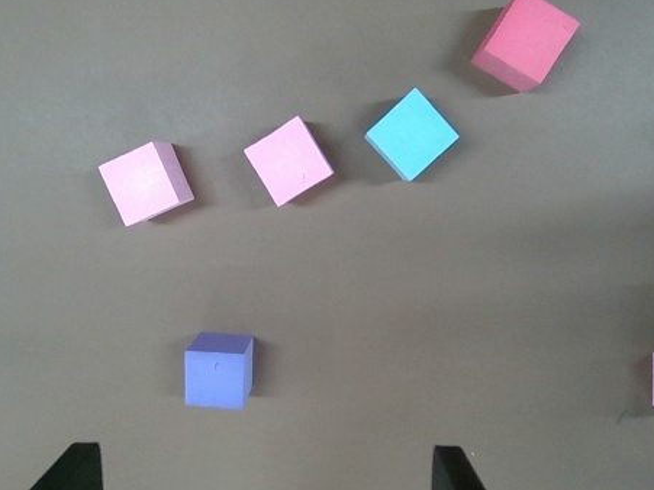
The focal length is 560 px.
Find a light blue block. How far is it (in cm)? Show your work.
Pixel: (411, 135)
Edges: (385, 159), (438, 112)
Apparent size = sqrt((438 - 385)^2 + (159 - 112)^2) = 71 px
Real size: about 6.3 cm
Distance from the camera = focal length * real size / apparent size = 560 * 6.3 / 71 = 49.7 cm
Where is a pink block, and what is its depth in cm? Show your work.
Pixel: (531, 34)
Edges: (496, 23), (554, 60)
Apparent size = sqrt((554 - 496)^2 + (60 - 23)^2) = 69 px
Real size: about 6.1 cm
Distance from the camera = focal length * real size / apparent size = 560 * 6.1 / 69 = 49.5 cm
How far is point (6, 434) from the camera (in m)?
0.658
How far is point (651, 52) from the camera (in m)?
0.535
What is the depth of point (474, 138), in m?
0.562
